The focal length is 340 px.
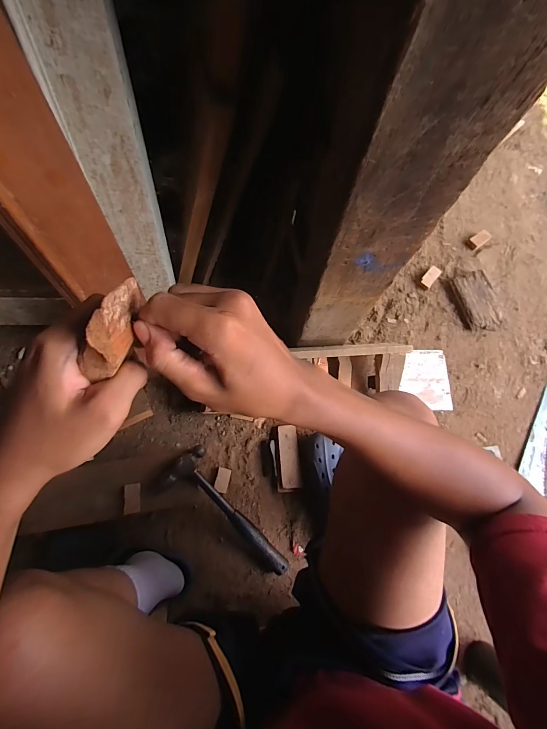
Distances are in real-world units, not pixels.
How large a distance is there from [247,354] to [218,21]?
1.290 ft

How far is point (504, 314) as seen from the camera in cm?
88.7

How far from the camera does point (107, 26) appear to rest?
13.94 inches

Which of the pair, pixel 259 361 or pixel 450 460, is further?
pixel 450 460

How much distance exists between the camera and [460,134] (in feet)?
0.869

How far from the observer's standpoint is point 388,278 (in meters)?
0.487

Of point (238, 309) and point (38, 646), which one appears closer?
point (238, 309)

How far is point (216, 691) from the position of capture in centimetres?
36.1

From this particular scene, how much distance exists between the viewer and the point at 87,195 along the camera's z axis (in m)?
0.404

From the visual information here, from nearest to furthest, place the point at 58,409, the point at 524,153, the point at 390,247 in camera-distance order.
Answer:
the point at 58,409, the point at 390,247, the point at 524,153

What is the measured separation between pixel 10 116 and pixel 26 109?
1.5cm

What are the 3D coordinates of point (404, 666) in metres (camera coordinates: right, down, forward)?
(0.140, 0.323, 0.367)

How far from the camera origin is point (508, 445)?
2.650 feet

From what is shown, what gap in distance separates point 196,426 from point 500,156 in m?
1.189

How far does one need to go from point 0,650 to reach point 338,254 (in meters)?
0.469

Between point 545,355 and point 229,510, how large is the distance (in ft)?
2.869

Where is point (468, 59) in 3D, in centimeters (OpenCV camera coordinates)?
(12.1, -19.0, 21.3)

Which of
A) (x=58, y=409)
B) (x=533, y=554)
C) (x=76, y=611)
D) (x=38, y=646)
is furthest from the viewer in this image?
(x=76, y=611)

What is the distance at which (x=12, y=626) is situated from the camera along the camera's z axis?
0.252 meters

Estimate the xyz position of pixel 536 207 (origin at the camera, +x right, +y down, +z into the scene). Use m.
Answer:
(0.770, -0.459, 1.002)

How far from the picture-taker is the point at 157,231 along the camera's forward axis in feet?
1.881

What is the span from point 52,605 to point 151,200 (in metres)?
0.509

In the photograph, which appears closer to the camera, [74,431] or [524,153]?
[74,431]
